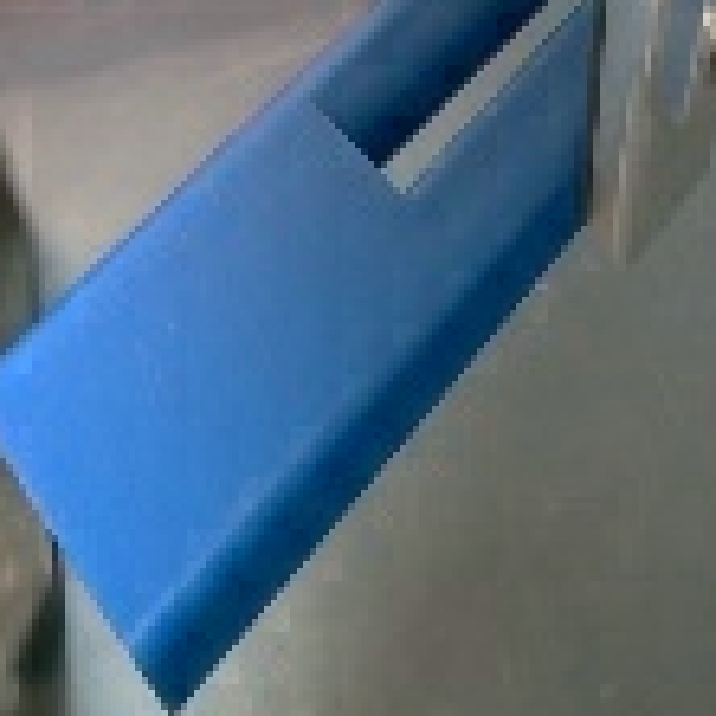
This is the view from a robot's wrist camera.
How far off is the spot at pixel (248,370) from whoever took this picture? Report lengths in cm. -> Roughly 11.8 cm.
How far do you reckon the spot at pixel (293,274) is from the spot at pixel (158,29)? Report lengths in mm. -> Roughly 181 mm.
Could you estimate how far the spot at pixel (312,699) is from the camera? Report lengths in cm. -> Roughly 20.8 cm.
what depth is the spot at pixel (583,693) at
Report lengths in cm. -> Roughly 20.4 cm.
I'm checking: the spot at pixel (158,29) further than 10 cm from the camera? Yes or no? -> Yes.
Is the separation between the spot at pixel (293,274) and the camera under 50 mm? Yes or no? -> No.
